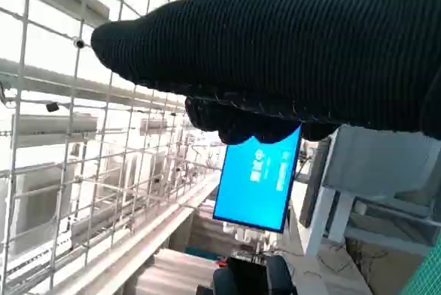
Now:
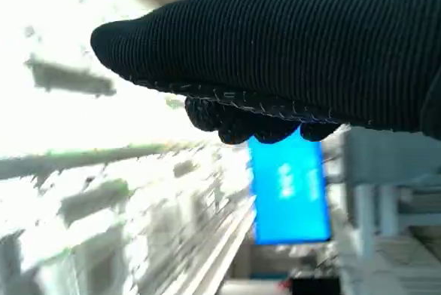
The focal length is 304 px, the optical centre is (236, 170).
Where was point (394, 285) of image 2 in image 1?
[320, 288]
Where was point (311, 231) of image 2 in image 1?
[268, 218]
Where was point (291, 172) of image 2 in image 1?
[262, 159]
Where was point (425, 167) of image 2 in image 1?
[387, 188]
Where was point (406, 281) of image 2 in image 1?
[331, 287]
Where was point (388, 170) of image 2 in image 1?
[355, 181]
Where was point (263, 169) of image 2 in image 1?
[237, 149]
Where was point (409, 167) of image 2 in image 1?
[373, 184]
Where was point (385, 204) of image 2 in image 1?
[341, 212]
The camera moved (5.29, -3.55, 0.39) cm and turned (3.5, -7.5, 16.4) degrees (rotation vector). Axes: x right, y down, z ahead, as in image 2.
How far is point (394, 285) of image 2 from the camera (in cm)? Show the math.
In image 1: (320, 288)
Lens distortion: small
Corrected for the turn = (320, 288) rotated by (-3.5, 7.5, -16.4) degrees = (403, 280)
Parallax in x = 403 - 394 = 9 px, too small to triangulate
Estimated depth: about 194.6 cm
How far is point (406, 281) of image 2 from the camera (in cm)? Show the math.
In image 1: (331, 287)
Lens distortion: small
Corrected for the turn = (331, 287) rotated by (-3.5, 7.5, -16.4) degrees = (414, 276)
Parallax in x = 414 - 406 = 8 px, too small to triangulate
Estimated depth: about 197.9 cm
